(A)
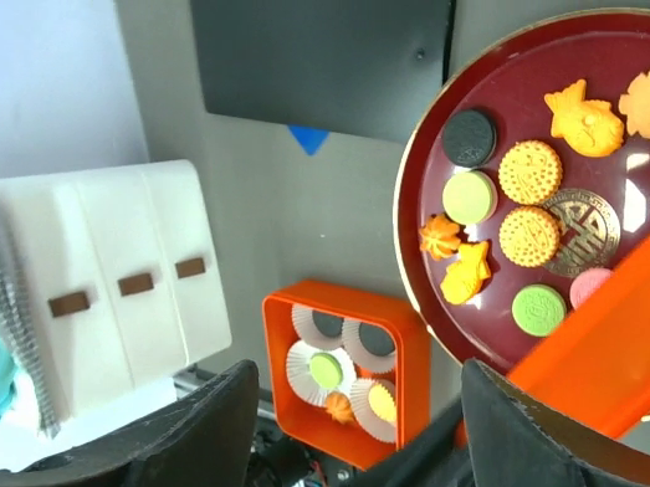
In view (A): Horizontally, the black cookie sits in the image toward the right.
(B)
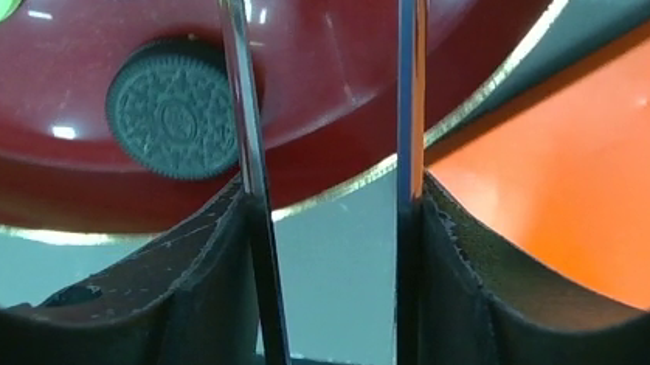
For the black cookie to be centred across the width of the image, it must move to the right.
